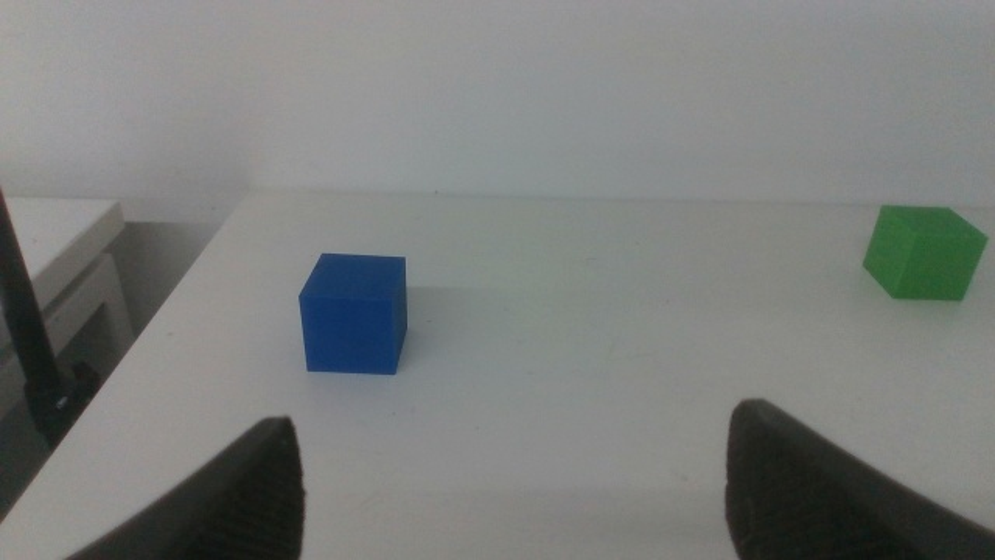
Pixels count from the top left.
<question>The blue cube, left of the hand or right of it?</question>
<answer>Left.</answer>
<question>How far ahead of your fingertips is the blue cube, counting only the way the gripper faces?</question>
<answer>255 millimetres.</answer>
